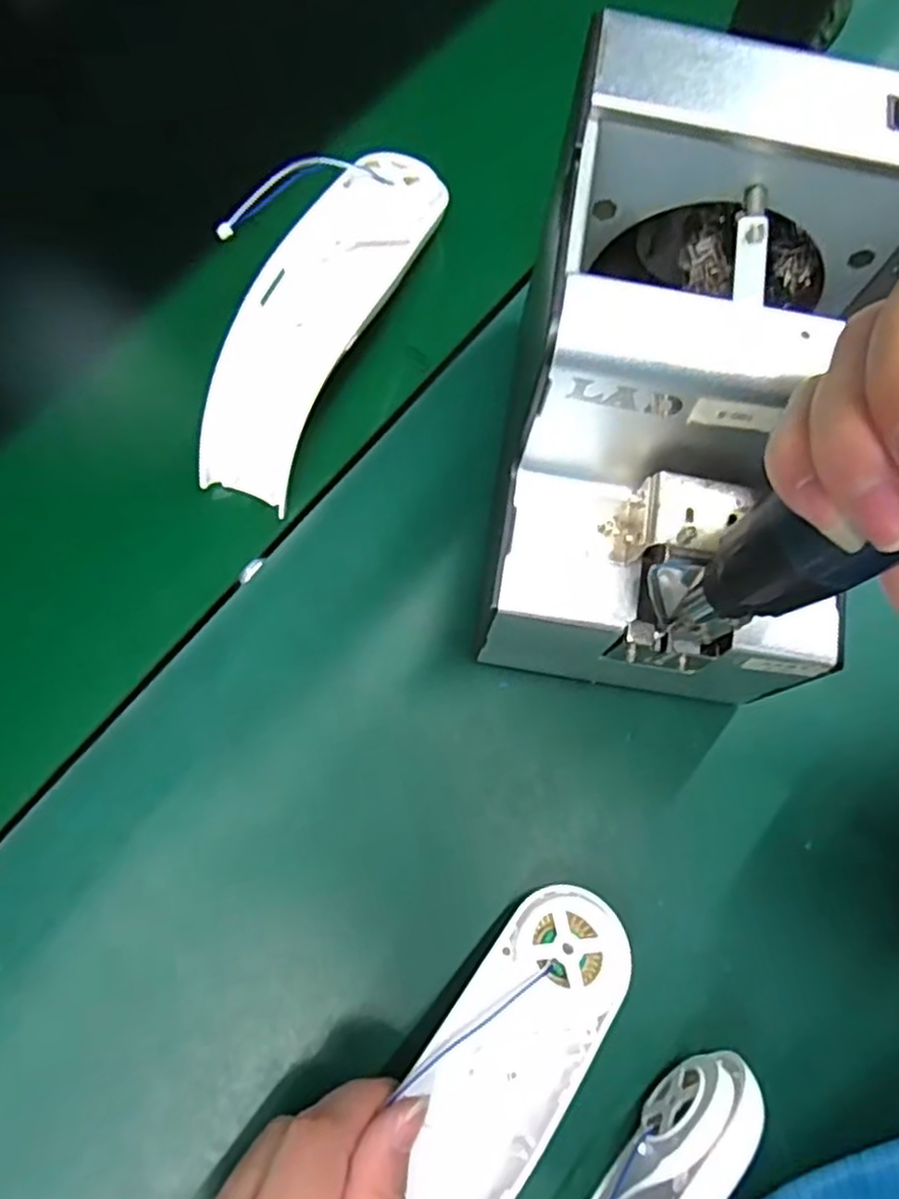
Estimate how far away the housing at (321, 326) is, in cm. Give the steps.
Opposite edges: (400, 153), (223, 490)
Actual size ≈ 18.0 cm
Apparent size = sqrt((400 - 223)^2 + (490 - 153)^2) = 381 px
Focal length ≈ 720 px
Depth = focal length * actual size / apparent size = 720 * 18.0 / 381 = 34.0 cm
